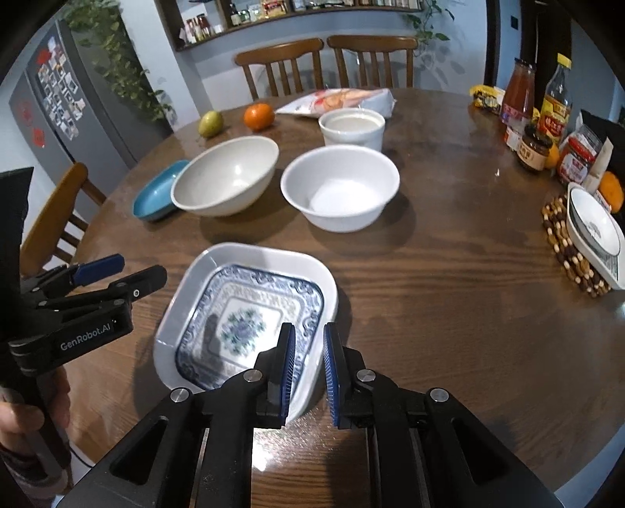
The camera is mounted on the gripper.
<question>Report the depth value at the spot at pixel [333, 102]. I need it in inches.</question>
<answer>13.3</answer>
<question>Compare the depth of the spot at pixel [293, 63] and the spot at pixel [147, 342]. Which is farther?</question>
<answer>spot at pixel [293, 63]</answer>
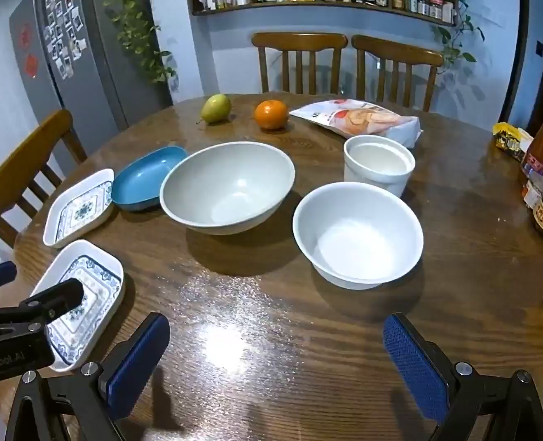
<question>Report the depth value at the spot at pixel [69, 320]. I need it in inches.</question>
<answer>7.9</answer>
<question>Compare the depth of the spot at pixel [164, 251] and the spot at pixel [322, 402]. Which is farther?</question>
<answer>spot at pixel [164, 251]</answer>
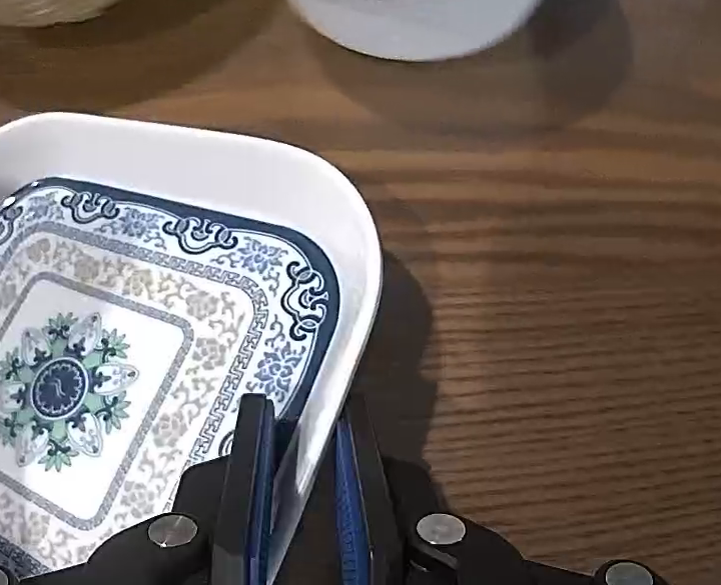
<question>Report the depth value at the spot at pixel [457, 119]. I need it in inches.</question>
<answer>7.1</answer>
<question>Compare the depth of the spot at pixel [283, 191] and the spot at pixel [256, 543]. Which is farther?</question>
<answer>spot at pixel [283, 191]</answer>
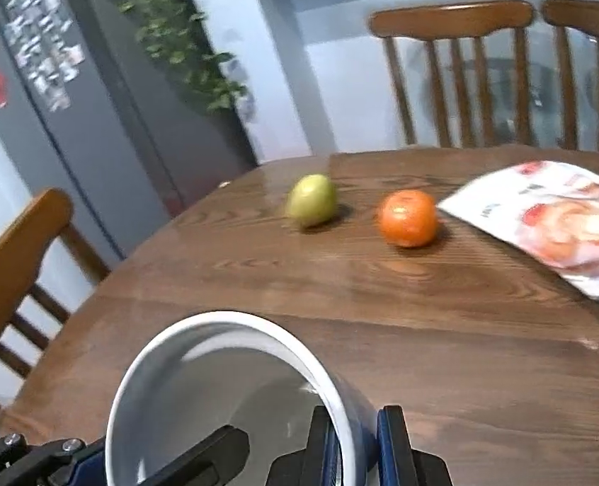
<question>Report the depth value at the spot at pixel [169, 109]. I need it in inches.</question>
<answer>50.4</answer>
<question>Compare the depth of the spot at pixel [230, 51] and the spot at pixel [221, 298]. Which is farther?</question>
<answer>spot at pixel [230, 51]</answer>
